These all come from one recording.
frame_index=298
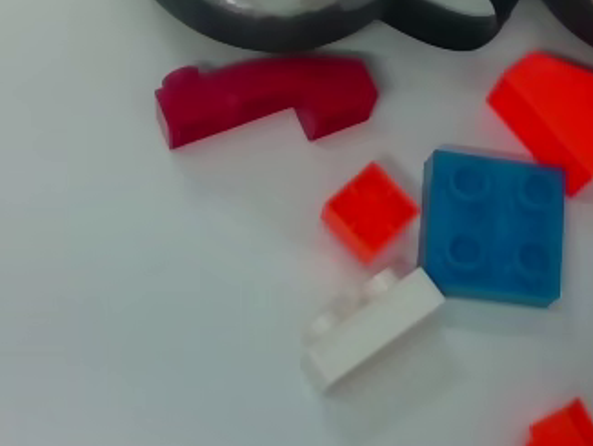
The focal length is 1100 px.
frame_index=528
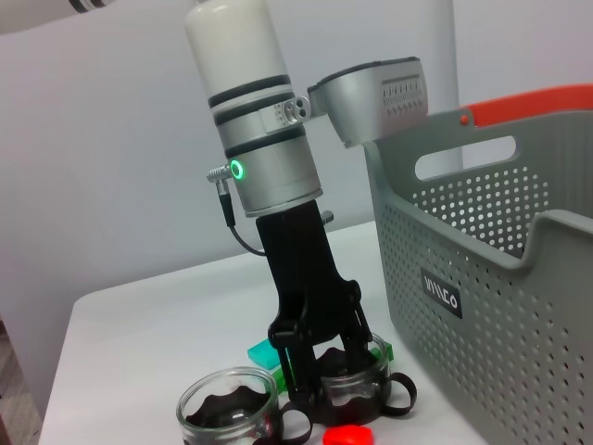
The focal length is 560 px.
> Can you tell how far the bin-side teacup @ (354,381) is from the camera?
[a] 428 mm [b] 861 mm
a
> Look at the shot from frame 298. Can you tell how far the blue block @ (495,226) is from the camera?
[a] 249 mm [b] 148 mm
a
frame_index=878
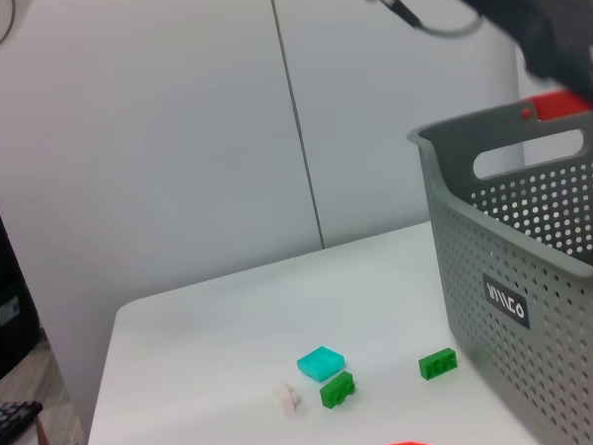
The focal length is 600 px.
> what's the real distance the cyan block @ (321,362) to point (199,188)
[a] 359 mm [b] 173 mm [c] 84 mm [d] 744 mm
a
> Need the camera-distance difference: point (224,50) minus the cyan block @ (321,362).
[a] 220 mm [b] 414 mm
a
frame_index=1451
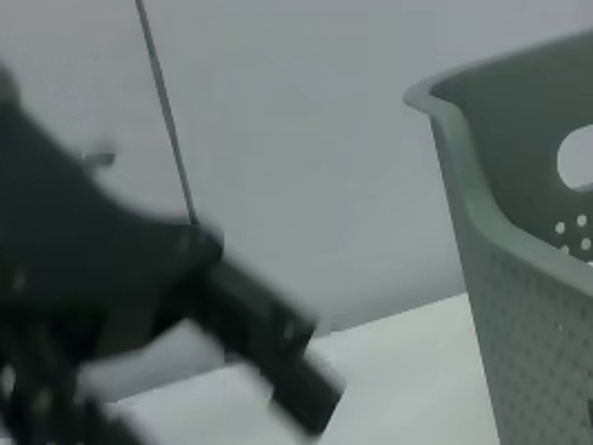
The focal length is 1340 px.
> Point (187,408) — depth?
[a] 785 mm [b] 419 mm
a
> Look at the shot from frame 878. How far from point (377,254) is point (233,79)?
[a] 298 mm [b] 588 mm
a
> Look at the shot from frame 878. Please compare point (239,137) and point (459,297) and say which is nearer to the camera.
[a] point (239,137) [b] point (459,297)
b
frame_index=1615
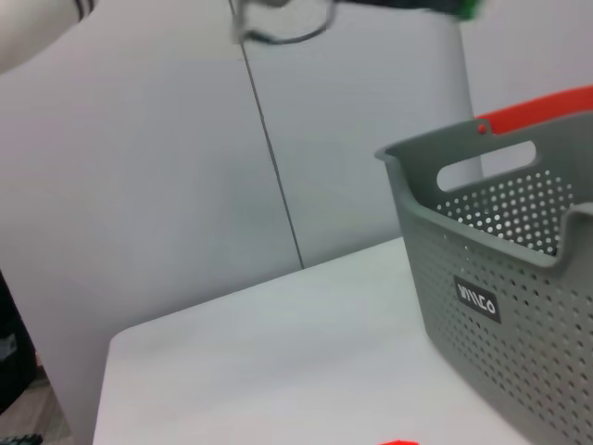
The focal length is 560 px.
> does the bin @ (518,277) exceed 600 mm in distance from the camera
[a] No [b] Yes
a
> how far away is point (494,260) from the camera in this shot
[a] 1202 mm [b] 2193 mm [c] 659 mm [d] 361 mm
d
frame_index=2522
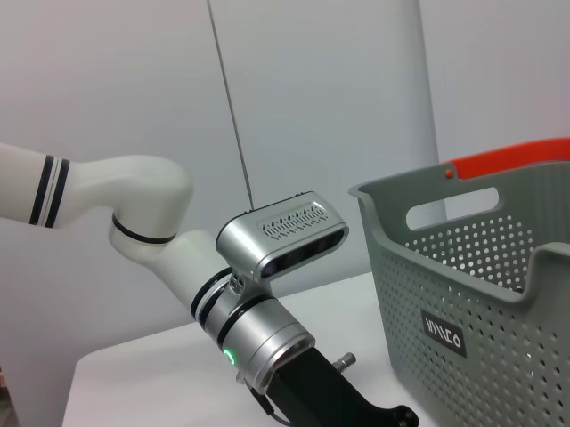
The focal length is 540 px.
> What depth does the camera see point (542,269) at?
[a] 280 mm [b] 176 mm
a
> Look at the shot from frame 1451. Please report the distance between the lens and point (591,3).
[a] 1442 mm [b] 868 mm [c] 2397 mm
b
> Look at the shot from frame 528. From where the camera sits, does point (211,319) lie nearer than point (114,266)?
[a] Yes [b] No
a
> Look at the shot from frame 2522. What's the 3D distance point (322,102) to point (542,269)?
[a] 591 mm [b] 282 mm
a
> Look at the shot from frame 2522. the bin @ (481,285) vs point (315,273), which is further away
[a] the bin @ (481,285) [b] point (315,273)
b
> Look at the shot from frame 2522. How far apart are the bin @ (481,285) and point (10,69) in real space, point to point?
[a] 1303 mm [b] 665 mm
b
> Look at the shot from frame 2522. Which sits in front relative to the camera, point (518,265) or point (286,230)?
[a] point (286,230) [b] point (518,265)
a
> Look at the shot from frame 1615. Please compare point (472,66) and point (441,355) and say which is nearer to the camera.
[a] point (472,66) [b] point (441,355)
b
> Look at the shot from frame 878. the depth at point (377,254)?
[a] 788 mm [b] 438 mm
a
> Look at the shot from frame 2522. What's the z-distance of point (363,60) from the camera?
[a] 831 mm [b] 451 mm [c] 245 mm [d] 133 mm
a
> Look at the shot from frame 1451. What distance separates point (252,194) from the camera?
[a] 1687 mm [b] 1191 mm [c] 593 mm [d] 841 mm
d
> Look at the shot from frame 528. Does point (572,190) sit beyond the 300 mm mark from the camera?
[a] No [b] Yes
b
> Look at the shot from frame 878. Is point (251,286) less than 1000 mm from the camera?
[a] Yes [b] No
a
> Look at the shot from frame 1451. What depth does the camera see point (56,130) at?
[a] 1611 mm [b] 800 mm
b
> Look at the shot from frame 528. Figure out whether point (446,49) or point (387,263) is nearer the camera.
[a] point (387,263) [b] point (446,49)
a
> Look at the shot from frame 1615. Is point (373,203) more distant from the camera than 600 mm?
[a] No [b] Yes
b
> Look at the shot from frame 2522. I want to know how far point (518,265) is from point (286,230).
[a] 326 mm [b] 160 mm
a
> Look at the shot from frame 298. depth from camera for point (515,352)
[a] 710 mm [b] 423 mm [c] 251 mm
c
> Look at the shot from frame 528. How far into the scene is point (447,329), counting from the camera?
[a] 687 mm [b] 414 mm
b
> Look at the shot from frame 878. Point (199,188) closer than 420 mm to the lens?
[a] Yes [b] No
b
